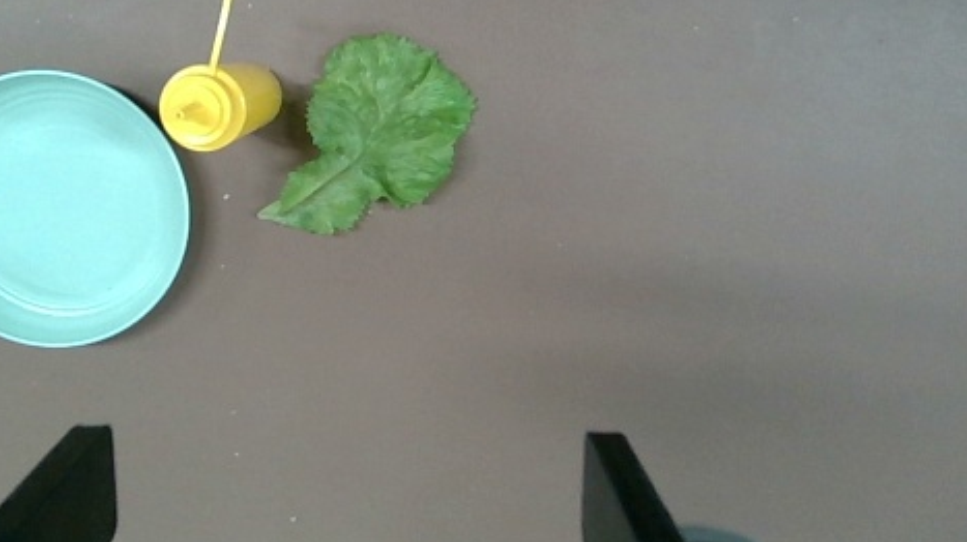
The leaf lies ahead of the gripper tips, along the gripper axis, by 410 mm.
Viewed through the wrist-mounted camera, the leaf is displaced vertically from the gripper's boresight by 48 mm up.
